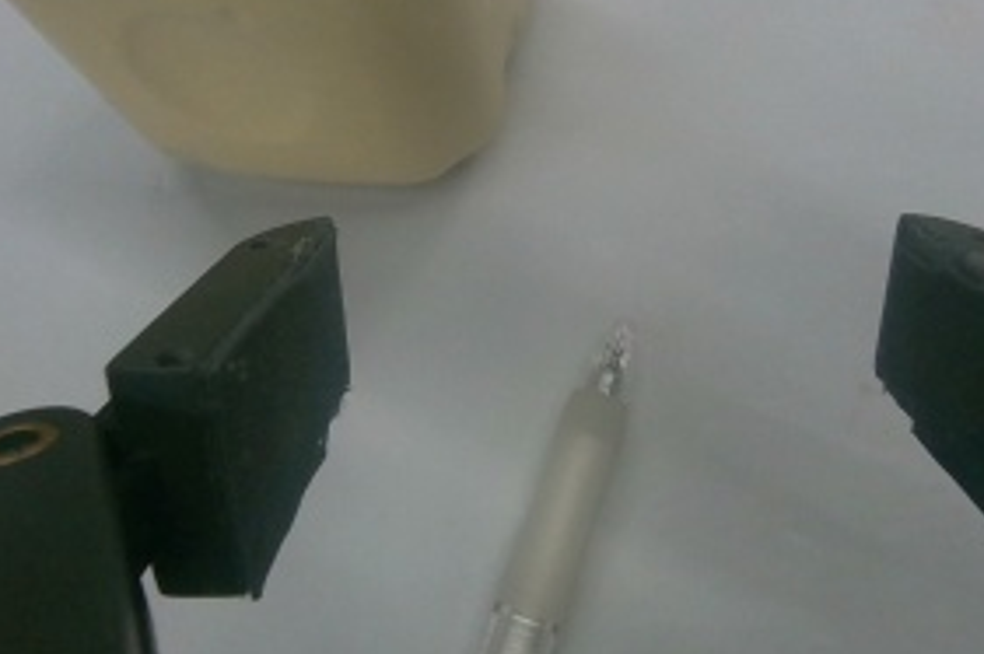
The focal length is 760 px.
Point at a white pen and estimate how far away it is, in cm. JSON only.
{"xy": [530, 606], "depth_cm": 12.9}
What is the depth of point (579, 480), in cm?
13.6
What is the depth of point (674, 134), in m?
0.17
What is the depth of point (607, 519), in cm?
13.6
